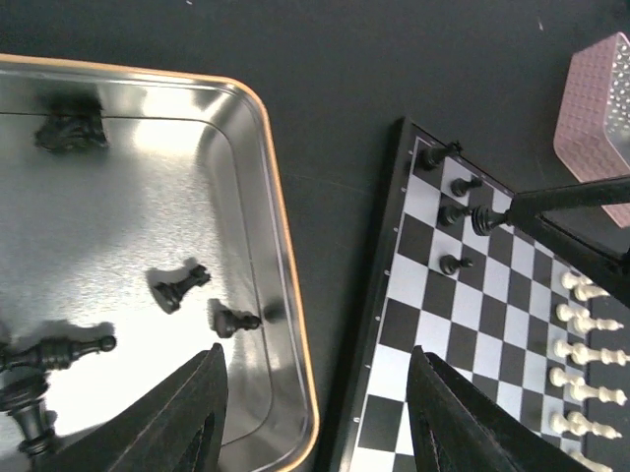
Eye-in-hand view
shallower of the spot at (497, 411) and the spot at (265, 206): the spot at (497, 411)
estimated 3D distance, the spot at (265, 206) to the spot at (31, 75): 0.108 meters
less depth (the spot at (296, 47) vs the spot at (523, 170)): the spot at (296, 47)
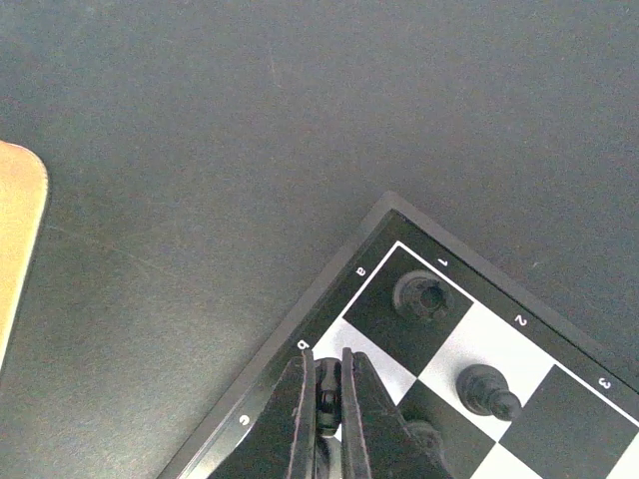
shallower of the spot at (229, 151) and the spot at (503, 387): the spot at (503, 387)
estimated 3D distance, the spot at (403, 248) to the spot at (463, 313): 0.029 meters
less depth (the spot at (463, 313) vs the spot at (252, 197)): the spot at (463, 313)
